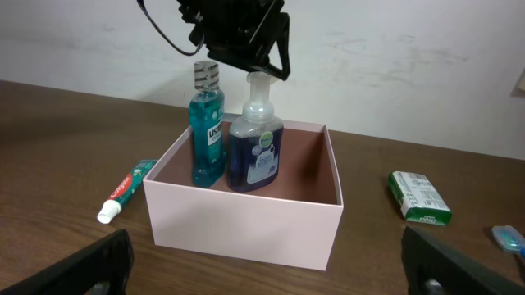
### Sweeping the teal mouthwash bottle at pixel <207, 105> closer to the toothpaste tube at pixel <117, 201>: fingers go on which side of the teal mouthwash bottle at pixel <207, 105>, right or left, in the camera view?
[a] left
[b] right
b

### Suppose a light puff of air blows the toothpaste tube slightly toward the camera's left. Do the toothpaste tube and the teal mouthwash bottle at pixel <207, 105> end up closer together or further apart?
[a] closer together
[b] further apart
b

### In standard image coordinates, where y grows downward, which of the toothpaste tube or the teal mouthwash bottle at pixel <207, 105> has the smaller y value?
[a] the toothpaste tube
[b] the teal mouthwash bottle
b

